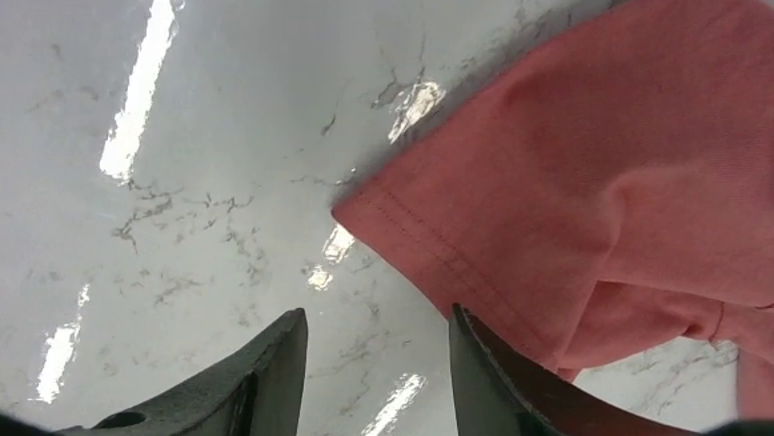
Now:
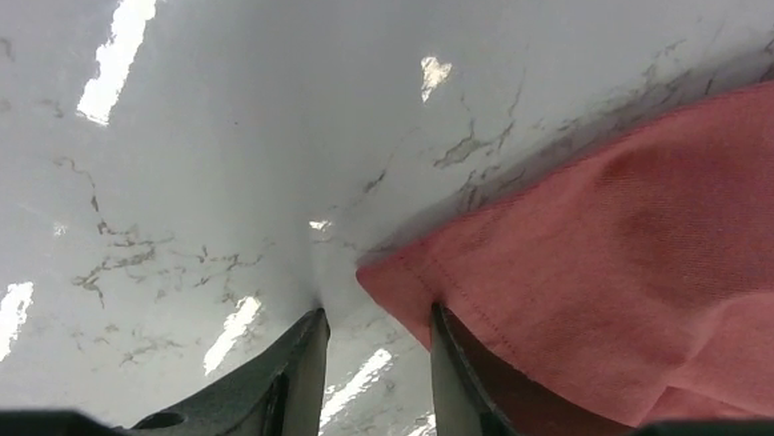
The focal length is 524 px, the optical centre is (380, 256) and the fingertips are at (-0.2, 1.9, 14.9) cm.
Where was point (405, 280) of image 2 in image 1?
[369, 212]
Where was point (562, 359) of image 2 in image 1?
[512, 264]
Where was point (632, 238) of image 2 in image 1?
[538, 150]
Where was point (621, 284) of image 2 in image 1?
[542, 192]
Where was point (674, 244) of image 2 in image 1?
[570, 149]
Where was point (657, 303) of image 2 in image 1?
[573, 202]
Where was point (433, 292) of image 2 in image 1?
[394, 221]
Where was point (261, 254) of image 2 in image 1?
[252, 195]
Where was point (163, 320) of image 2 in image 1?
[183, 262]
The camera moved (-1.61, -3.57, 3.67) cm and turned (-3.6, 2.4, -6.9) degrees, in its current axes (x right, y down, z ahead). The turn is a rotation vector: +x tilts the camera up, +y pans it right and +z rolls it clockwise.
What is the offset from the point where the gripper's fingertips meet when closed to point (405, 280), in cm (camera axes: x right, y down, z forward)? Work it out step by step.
In image 1: (369, 212)
Lens distortion: small
With the camera's turn undone = (369, 212) rotated by (3.6, -2.4, 6.9) degrees = (354, 176)
Shift in y = 176 − 280 = -104 px
Pixels from centre = 176 − 256 = -80 px
Depth = (focal length × move down − pixels from centre × move ahead) / shift = (524 × (-3.57) − (-80) × 3.67) / (-104) = (-1870.68 − (-293.6)) / (-104) = -1577.08 / (-104) = 15.2 cm
Right of the camera = (x − centre x) × depth / focal length = (405 − 380) × 15.2 / 524 = 0.7 cm
Down from the camera = (y − centre y) × depth / focal length = (280 − 256) × 15.2 / 524 = 0.7 cm
Offset = (right, down, depth) − fingertips = (0.7, 0.7, 15.2) − (-0.2, 1.9, 14.9) = (0.9, -1.2, 0.3) cm
Would the fingertips close on that exact spot? maybe
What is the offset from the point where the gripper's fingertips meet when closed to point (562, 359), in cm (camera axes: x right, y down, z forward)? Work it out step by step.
In image 1: (512, 264)
Lens distortion: small
With the camera's turn undone = (512, 264) rotated by (3.6, -2.4, 6.9) degrees = (489, 246)
Shift in y = 246 − 359 = -113 px
Pixels from centre = 246 − 256 = -10 px
Depth = (focal length × move down − pixels from centre × move ahead) / shift = (524 × (-3.57) − (-10) × 3.67) / (-113) = (-1870.68 − (-36.7)) / (-113) = -1833.98 / (-113) = 16.2 cm
Right of the camera = (x − centre x) × depth / focal length = (562 − 380) × 16.2 / 524 = 5.6 cm
Down from the camera = (y − centre y) × depth / focal length = (359 − 256) × 16.2 / 524 = 3.2 cm
Offset = (right, down, depth) − fingertips = (5.6, 3.2, 16.2) − (-0.2, 1.9, 14.9) = (5.8, 1.3, 1.3) cm
Would the fingertips close on that exact spot? no
